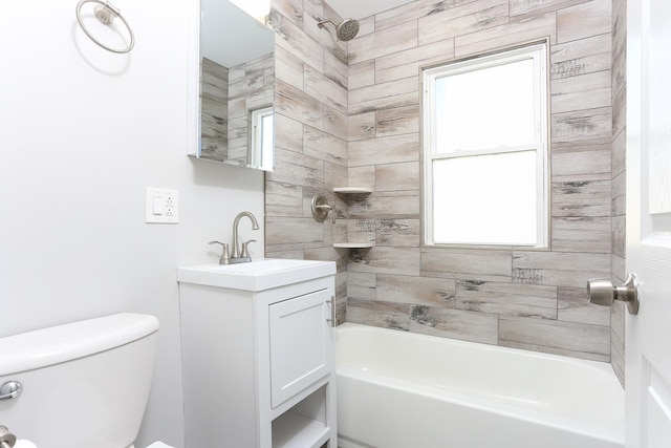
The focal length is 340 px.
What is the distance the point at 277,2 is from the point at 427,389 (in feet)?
7.08

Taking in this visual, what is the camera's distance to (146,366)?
99 cm

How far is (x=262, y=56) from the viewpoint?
1.72 m

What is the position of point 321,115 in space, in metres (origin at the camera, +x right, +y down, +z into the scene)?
(-0.09, -0.72, 2.27)

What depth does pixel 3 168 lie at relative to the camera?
0.91 m

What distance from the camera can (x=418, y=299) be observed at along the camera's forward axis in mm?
2258

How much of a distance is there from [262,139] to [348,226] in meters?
1.06

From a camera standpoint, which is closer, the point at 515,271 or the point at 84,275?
the point at 84,275

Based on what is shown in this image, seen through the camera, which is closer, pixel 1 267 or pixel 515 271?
pixel 1 267

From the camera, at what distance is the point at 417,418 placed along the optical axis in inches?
58.5

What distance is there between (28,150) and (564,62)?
2387mm

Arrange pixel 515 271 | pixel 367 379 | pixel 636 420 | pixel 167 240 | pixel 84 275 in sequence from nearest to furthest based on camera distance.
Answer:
pixel 636 420 < pixel 84 275 < pixel 167 240 < pixel 367 379 < pixel 515 271

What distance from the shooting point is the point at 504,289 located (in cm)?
200

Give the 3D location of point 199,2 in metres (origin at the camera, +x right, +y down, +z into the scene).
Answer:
(-0.56, -0.92, 1.41)

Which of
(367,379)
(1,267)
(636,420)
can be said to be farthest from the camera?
(367,379)

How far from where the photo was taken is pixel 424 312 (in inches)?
88.1

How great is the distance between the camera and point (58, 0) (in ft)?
3.33

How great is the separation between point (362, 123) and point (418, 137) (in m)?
0.45

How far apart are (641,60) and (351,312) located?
219 cm

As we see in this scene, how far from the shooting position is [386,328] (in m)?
2.37

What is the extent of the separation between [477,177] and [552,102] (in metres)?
0.56

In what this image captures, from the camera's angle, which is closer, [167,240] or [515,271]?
[167,240]

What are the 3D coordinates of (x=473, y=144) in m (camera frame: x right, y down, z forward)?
(0.88, -0.51, 2.16)
